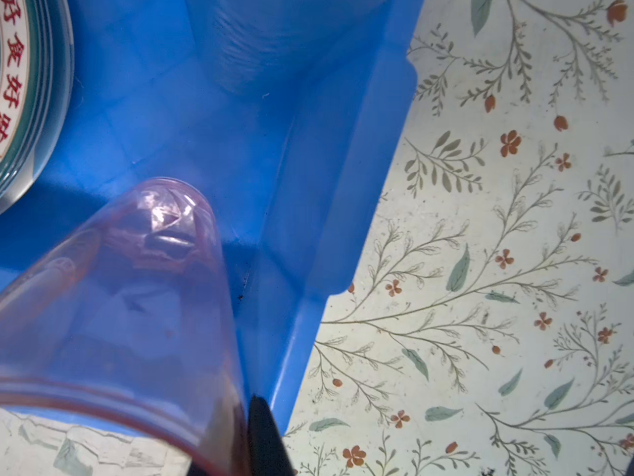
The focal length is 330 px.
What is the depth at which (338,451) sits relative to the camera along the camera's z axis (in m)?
0.280

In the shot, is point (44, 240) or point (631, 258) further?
point (631, 258)

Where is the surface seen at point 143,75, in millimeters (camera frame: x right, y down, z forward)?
(-103, -91, 179)

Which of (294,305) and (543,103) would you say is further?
(543,103)

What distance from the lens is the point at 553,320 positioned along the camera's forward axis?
313 millimetres

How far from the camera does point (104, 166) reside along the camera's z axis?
0.181 m

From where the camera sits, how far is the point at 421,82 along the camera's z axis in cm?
24.1

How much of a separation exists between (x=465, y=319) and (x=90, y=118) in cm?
29.7

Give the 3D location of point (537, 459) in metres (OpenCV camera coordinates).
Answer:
(0.179, 0.174, 0.338)

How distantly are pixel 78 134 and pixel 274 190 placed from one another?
0.125 m

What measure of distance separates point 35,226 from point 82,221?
0.093ft

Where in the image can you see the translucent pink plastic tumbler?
(102, 348)

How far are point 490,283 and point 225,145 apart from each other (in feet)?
0.723

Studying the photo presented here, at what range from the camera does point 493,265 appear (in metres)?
0.287

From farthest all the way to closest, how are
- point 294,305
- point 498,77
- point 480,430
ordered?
point 480,430, point 498,77, point 294,305

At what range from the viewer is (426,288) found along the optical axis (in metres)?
0.274

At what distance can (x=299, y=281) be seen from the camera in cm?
14.4

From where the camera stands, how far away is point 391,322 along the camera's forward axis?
27.1 centimetres
